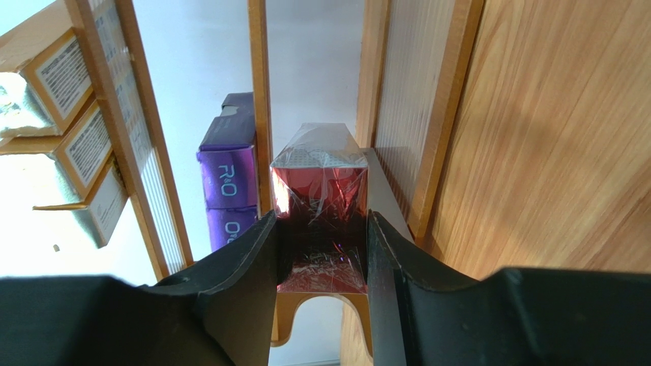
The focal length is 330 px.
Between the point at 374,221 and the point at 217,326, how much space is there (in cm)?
7.6

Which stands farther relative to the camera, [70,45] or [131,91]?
[131,91]

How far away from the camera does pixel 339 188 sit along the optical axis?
0.407 ft

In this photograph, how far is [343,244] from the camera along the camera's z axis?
13.0cm

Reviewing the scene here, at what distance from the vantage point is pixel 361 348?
0.662 m

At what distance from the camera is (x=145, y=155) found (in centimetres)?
36.4

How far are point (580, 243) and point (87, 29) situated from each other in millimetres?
342

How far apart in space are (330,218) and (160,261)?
13.19 inches

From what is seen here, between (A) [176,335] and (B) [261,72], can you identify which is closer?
(A) [176,335]

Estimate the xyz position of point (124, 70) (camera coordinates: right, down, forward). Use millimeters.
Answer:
(-195, -110, 321)

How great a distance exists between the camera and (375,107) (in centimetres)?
41.3

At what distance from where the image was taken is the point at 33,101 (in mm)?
207

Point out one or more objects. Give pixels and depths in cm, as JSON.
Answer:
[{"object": "wrapped red carton", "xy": [320, 191], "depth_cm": 12.5}]

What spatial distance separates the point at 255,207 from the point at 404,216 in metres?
0.162

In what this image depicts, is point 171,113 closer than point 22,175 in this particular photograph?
No

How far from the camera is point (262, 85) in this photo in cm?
24.7

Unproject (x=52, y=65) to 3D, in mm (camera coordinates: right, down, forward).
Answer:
(-183, -79, 221)

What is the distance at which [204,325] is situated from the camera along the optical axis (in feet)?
0.195
